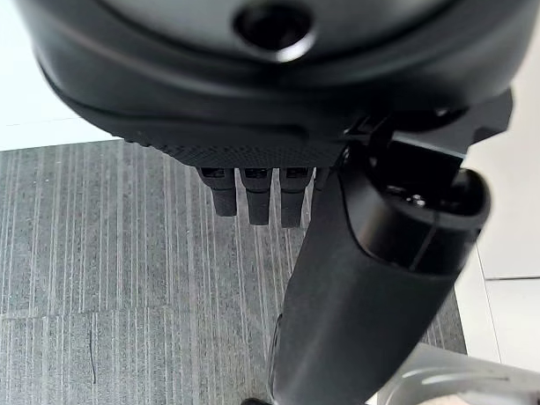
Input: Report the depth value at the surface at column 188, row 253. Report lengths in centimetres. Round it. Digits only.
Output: 58
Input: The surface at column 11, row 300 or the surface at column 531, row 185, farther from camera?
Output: surface at column 11, row 300
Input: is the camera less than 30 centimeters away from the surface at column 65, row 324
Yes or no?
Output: No.
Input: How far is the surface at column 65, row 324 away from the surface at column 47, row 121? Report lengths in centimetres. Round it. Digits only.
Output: 42
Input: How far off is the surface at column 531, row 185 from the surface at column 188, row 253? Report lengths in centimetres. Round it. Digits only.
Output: 60
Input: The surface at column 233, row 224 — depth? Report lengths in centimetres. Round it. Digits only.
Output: 60
